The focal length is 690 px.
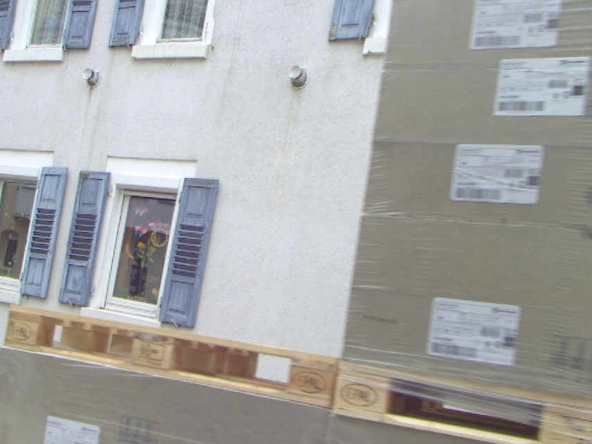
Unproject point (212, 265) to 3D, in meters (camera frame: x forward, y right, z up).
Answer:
(7.14, -0.88, -0.44)

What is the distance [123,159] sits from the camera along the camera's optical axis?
7.88m

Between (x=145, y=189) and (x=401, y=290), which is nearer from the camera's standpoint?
(x=401, y=290)

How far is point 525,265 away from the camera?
1.82 m

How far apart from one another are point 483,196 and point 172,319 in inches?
221

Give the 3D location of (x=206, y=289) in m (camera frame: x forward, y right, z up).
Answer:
(7.10, -0.95, -0.68)

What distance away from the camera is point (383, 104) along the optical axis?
6.57 feet

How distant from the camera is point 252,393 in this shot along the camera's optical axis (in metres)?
2.34

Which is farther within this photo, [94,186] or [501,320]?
[94,186]

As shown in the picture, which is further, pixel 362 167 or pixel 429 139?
pixel 362 167

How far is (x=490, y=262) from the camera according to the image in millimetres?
1841

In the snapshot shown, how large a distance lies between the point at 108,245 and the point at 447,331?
21.1ft

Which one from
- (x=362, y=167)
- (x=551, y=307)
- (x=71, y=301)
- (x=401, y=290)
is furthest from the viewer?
(x=71, y=301)

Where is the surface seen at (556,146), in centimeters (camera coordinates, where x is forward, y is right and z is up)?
(187, 65, 17)

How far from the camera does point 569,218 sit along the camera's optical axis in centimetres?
187

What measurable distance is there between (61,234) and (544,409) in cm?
709

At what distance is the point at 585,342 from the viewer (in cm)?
178

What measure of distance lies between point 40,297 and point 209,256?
2.27 metres

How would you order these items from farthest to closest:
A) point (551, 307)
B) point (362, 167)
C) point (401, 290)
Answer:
point (362, 167)
point (401, 290)
point (551, 307)

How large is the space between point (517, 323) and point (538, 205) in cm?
30

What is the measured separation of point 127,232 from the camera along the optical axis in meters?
7.97

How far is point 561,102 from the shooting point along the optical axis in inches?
74.3

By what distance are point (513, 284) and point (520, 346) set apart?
16 centimetres
